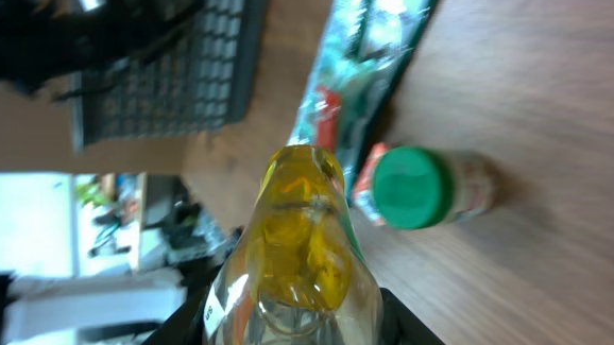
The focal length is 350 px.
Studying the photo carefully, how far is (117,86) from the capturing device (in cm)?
49.6

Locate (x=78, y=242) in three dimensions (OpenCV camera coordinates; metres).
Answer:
(-1.871, 0.573, 2.725)

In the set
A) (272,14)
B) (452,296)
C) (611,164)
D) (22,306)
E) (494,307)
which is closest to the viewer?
(611,164)

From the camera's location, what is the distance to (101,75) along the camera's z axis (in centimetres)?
46.8

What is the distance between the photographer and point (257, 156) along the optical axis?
62.7cm

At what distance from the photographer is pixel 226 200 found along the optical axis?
0.747 metres

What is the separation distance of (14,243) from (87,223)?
1.868ft

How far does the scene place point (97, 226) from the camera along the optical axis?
2.346 m

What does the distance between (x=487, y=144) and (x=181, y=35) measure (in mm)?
453

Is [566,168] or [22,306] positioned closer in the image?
[566,168]

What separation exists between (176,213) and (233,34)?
2.178 meters

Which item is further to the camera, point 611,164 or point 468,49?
point 468,49

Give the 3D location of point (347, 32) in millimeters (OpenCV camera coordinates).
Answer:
(48, -164, 408)

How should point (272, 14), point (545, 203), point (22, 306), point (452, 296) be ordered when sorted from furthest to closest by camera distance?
point (272, 14) > point (22, 306) > point (452, 296) > point (545, 203)

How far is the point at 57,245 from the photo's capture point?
2.703m

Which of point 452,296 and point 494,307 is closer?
point 494,307

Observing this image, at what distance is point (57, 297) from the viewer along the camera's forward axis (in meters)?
0.386

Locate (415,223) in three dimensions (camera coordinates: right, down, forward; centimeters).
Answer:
(8.1, 3.8, 25.8)

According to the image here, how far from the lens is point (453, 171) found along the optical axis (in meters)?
0.256

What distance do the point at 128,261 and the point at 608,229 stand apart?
261.0 cm

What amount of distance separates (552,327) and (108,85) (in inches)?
22.66

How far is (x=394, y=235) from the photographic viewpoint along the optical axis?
38.2cm

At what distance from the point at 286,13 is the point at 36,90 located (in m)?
0.355
